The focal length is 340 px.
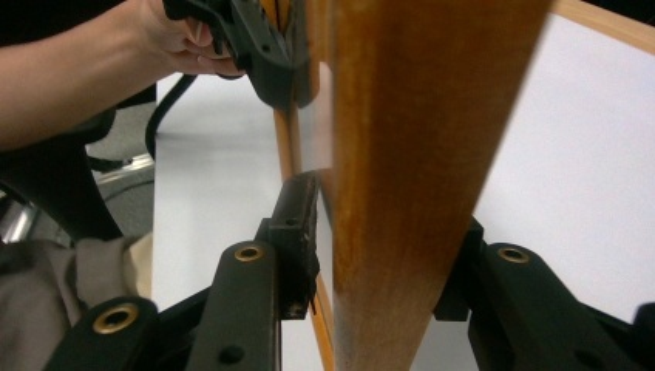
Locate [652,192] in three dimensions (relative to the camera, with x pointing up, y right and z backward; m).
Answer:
(-0.005, 0.227, -0.232)

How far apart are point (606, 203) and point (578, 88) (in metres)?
0.143

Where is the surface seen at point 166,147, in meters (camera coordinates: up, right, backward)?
(0.039, -0.167, -0.347)

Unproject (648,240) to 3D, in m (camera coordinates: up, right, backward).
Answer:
(-0.035, 0.202, -0.210)

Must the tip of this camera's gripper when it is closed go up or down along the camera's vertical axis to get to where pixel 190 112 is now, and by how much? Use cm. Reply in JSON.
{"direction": "up", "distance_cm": 9.1}

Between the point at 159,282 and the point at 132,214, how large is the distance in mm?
1185

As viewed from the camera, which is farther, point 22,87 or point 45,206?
point 45,206

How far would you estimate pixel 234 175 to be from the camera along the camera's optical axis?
0.305 meters

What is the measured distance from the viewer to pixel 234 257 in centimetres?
7.2

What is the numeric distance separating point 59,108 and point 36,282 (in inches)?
6.46

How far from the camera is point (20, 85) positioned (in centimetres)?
29.9

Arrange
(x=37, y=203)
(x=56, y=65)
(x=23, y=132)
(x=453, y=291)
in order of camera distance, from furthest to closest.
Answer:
(x=37, y=203) → (x=23, y=132) → (x=56, y=65) → (x=453, y=291)

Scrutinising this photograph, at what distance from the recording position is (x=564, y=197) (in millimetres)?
240

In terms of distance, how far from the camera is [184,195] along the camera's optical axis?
0.971ft

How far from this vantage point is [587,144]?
270 millimetres

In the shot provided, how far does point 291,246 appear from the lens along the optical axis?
7.8cm

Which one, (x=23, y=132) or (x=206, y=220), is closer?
(x=206, y=220)

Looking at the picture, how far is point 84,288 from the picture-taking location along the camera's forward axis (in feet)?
1.009

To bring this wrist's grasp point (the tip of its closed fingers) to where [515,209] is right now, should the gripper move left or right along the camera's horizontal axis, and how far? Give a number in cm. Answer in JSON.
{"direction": "right", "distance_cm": 12.6}

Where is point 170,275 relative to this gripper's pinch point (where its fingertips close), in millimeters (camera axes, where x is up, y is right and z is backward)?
(-59, -122, -129)

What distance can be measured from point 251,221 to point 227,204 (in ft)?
0.101

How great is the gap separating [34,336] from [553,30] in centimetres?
61.4

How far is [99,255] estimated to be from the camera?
0.319 meters

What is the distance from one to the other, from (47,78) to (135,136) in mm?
1386

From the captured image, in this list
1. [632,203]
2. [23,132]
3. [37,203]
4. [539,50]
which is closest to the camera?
[632,203]

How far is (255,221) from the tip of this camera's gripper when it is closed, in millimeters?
167
